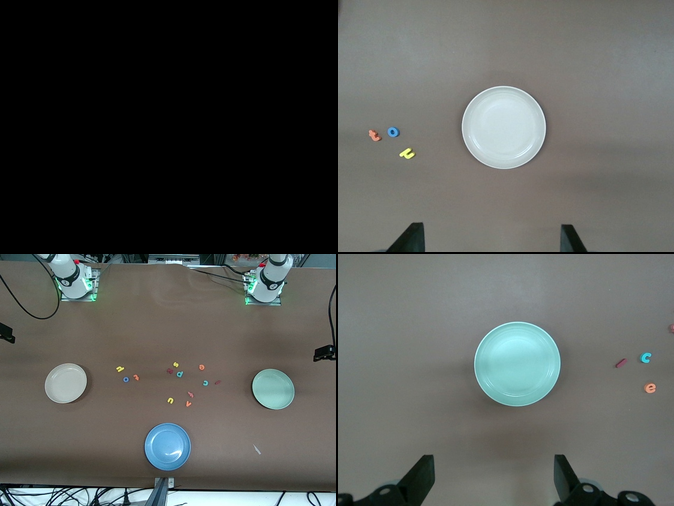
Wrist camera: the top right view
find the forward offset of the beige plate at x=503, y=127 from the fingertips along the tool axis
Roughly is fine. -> 42 cm
